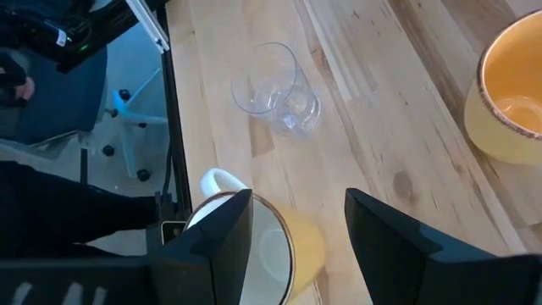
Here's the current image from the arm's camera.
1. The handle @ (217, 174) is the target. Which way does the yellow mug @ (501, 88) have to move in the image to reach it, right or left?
left
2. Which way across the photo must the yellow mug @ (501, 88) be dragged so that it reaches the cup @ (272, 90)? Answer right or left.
left
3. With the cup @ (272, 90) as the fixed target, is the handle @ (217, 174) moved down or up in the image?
up
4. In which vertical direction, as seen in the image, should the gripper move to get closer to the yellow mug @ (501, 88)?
up
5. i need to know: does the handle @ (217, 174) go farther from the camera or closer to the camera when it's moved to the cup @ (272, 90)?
farther
